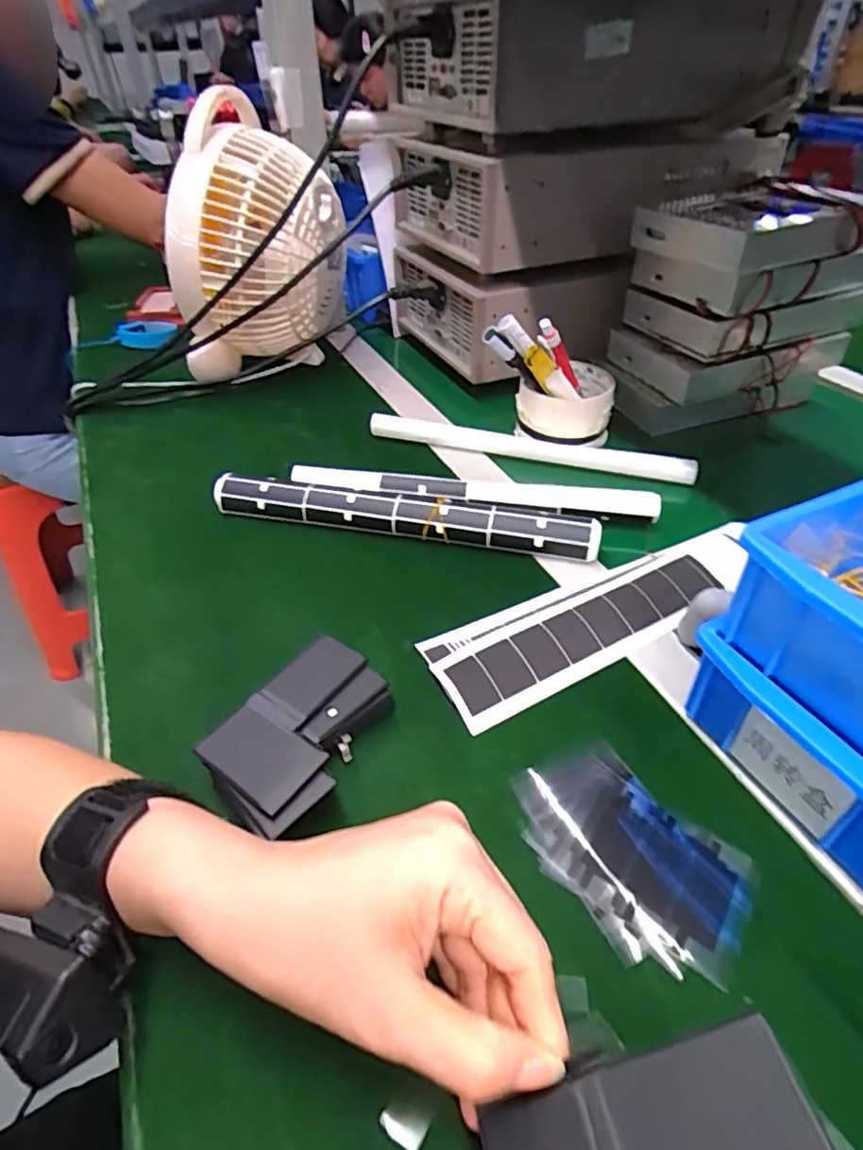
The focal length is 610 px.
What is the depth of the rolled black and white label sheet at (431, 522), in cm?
46.3
